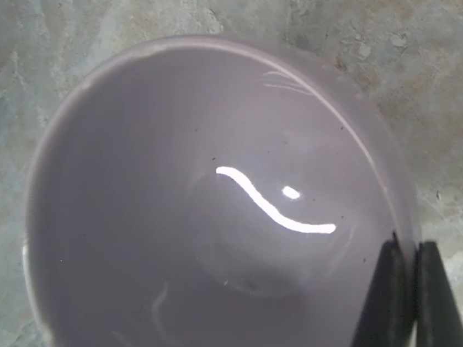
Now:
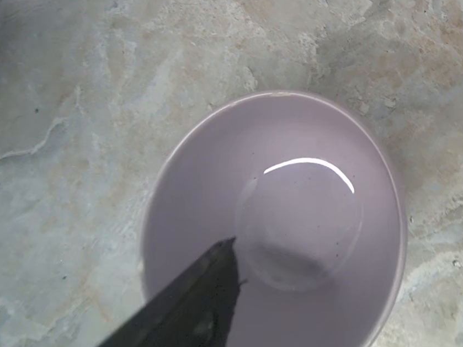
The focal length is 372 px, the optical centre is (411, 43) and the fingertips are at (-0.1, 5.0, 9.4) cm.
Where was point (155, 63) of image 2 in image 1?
[98, 15]
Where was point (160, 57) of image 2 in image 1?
[103, 7]
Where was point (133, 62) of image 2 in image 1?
[72, 15]
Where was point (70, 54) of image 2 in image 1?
[1, 13]
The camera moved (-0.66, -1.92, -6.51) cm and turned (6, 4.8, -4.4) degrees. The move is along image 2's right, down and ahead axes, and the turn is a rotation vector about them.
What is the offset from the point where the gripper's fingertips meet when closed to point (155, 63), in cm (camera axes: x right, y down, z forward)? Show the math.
Match in image 1: (98, 15)
Lens distortion: small
With the camera's turn undone = (98, 15) rotated by (-6, -4.8, 4.4) degrees = (45, 26)
Parallax in x = 45 - 155 = -110 px
Pixels from centre = 45 - 411 = -366 px
Depth = (focal length · move right - pixels from centre · move ahead) / parallax = (372 · (-0.66) - (-366) · (-6.51)) / (-110) = (-245.52 - 2382.66) / (-110) = -2628.18 / (-110) = 23.9 cm
Right of the camera = (x - centre x) · depth / focal length = (155 - 411) · 23.9 / 372 = -16.4 cm
Down from the camera = (y - centre y) · depth / focal length = (63 - 43) · 23.9 / 372 = 1.3 cm
Offset = (right, down, depth) - fingertips = (-16.4, 1.3, 23.9) - (-0.1, 5.0, 9.4) = (-16.3, -3.7, 14.5) cm
Is that point where the fingertips would close? no
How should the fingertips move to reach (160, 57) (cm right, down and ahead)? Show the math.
Match in image 1: (103, 7)
Lens distortion: small
With the camera's turn undone = (103, 7) rotated by (-6, -4.8, 4.4) degrees = (52, 18)
Parallax in x = 52 - 160 = -108 px
Pixels from centre = 52 - 411 = -359 px
Depth = (focal length · move right - pixels from centre · move ahead) / parallax = (372 · (-0.66) - (-359) · (-6.51)) / (-108) = (-245.52 - 2337.09) / (-108) = -2582.61 / (-108) = 23.9 cm
Right of the camera = (x - centre x) · depth / focal length = (160 - 411) · 23.9 / 372 = -16.1 cm
Down from the camera = (y - centre y) · depth / focal length = (57 - 43) · 23.9 / 372 = 0.9 cm
Offset = (right, down, depth) - fingertips = (-16.1, 0.9, 23.9) - (-0.1, 5.0, 9.4) = (-16.0, -4.1, 14.5) cm
Is that point where the fingertips would close? no
